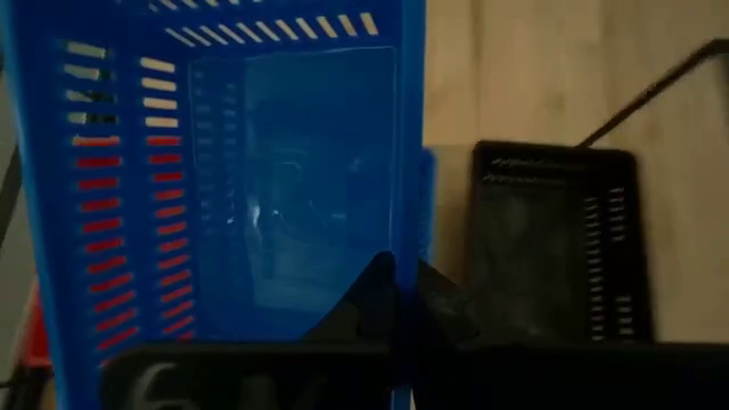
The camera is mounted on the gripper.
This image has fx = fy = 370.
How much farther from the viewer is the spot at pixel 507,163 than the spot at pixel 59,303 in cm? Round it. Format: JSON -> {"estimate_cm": 15}
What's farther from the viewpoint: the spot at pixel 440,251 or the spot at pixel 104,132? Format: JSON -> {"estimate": "spot at pixel 440,251"}
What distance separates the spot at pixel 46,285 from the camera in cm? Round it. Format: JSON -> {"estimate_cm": 12}
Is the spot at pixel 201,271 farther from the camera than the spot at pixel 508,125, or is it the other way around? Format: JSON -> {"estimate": "spot at pixel 508,125"}
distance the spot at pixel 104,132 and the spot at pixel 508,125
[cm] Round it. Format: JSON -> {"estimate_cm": 35}
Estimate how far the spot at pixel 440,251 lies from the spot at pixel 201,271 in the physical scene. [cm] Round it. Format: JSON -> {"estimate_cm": 18}
